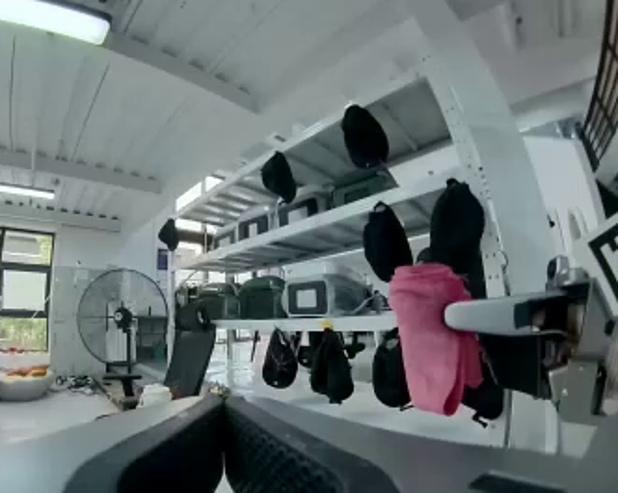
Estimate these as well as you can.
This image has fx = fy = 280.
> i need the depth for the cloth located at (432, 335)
~0.9 ft
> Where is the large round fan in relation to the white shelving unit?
The fan is standing to the left of the shelving unit.
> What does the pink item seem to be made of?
Soft fabric
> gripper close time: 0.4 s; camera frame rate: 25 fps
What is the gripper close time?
0.4 s
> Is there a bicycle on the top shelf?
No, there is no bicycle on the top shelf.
